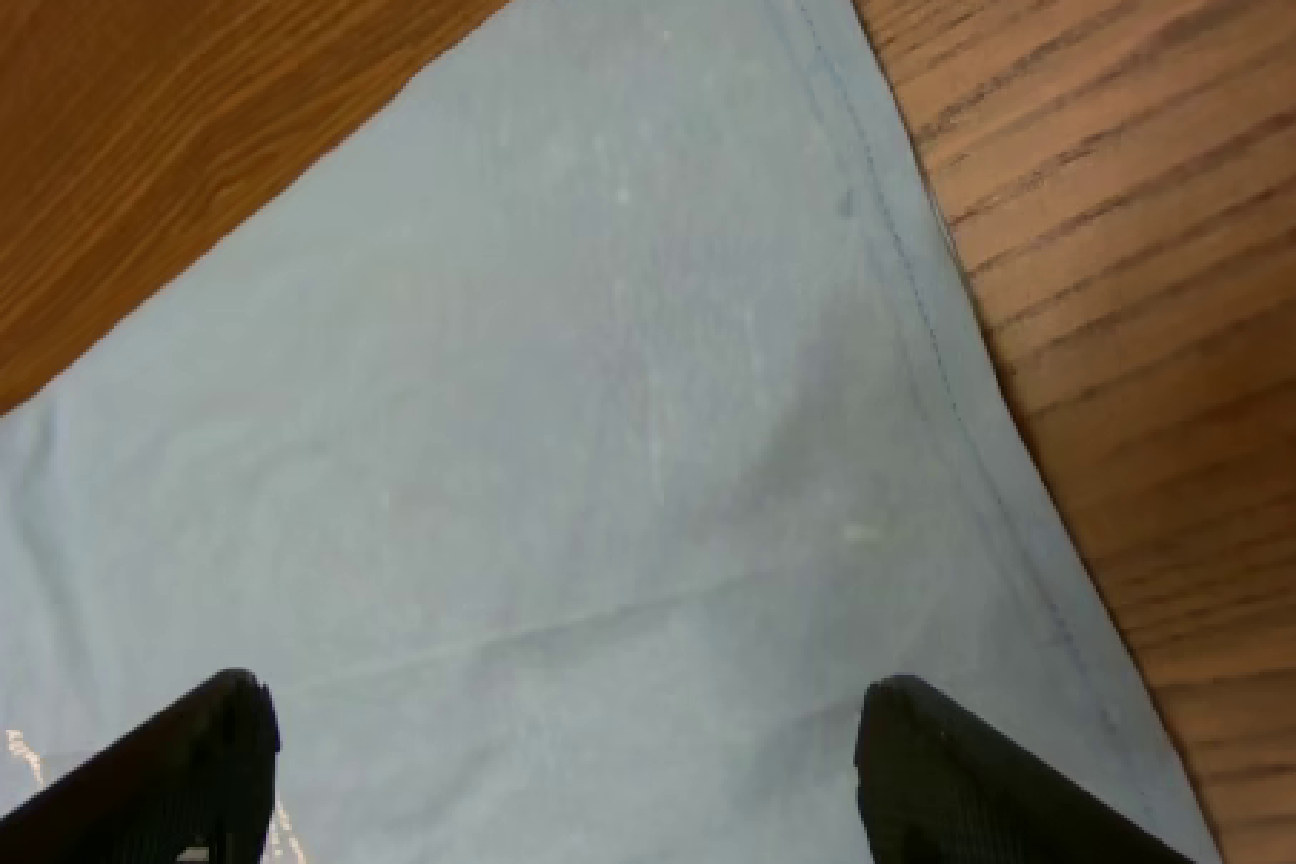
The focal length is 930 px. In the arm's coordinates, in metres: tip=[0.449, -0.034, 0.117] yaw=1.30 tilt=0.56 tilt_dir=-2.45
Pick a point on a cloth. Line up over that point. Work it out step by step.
Cloth: at (536, 459)
Going straight down, the gripper lands at: (826, 483)
Offset right in the picture: about -0.074 m
Offset up in the picture: about -0.002 m
Picture right, in the arm's axes = (cos(yaw), sin(yaw)) = (cos(1.30), sin(1.30)) = (0.267, 0.964)
Picture up, in the arm's axes = (-sin(yaw), cos(yaw)) = (-0.964, 0.267)
Move = offset right * picture right + offset up * picture up = -0.074 * (0.267, 0.964) + (-0.002) * (-0.964, 0.267) = (-0.018, -0.072) m
Target = tip + move = (0.449, -0.034) + (-0.018, -0.072) = (0.431, -0.106) m
Distance to move = sqrt((-0.018)^2 + (-0.072)^2) = 0.074 m
Lined up before the move (within 0.02 m)? 0.074 >= 0.02, so no
